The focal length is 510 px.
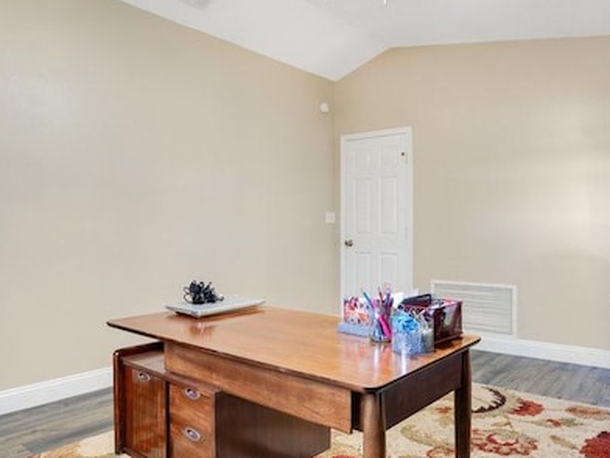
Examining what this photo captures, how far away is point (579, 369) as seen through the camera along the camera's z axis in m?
3.72

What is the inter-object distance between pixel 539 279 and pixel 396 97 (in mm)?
2172

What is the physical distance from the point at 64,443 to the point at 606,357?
368 cm

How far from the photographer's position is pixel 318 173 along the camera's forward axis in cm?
526

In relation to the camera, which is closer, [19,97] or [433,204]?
[19,97]

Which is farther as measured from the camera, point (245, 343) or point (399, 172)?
point (399, 172)

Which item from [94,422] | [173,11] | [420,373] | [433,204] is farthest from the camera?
[433,204]

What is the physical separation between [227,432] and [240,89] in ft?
11.2

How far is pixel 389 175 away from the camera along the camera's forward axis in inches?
196

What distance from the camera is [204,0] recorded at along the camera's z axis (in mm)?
3844

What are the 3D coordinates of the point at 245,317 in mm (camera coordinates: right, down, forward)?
(-235, 355, 2089)

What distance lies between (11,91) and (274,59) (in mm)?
2262

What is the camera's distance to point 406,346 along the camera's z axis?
1.46 meters

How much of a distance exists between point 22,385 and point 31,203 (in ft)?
3.63

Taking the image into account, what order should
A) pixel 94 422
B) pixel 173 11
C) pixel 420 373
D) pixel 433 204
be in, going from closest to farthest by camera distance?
pixel 420 373, pixel 94 422, pixel 173 11, pixel 433 204

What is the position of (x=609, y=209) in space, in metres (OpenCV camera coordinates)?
(2.31, -0.15, 3.69)

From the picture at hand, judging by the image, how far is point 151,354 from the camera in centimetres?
205

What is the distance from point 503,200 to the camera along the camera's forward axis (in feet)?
13.9

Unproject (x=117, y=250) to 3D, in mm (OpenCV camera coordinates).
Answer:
(-1288, 145, 3667)

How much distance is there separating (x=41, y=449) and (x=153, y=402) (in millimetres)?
1238

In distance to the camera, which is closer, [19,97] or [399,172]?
[19,97]

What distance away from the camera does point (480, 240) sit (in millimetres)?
4377

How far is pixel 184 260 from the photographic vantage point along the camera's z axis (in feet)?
13.2
